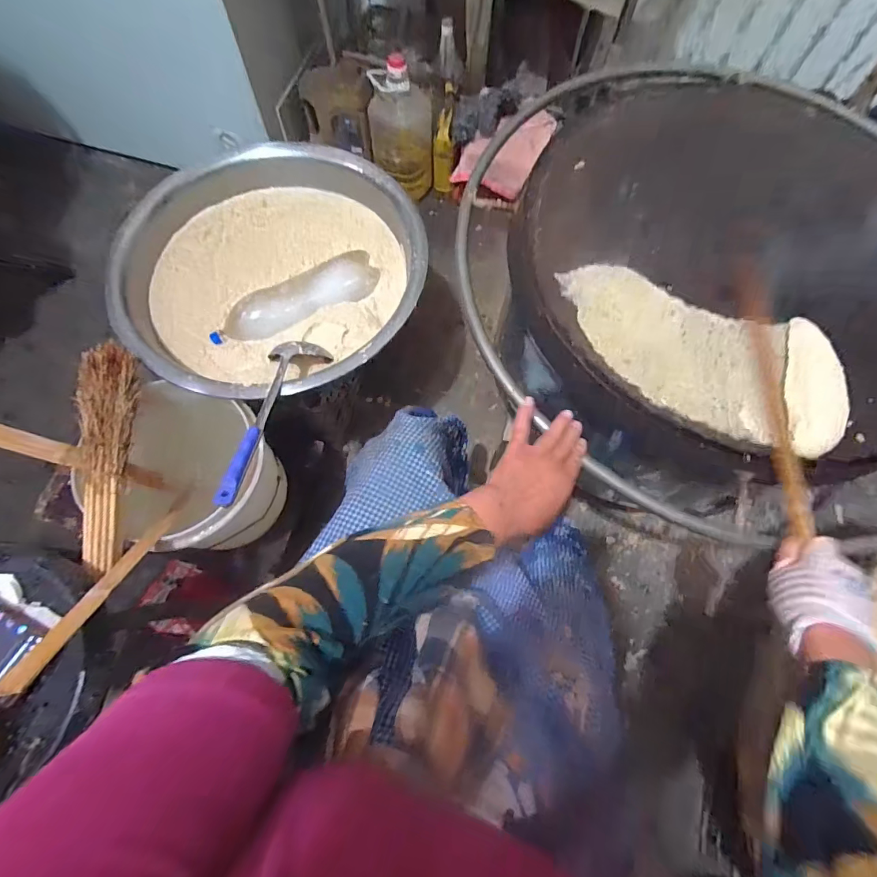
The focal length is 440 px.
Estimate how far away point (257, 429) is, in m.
0.62
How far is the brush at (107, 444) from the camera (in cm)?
61.0
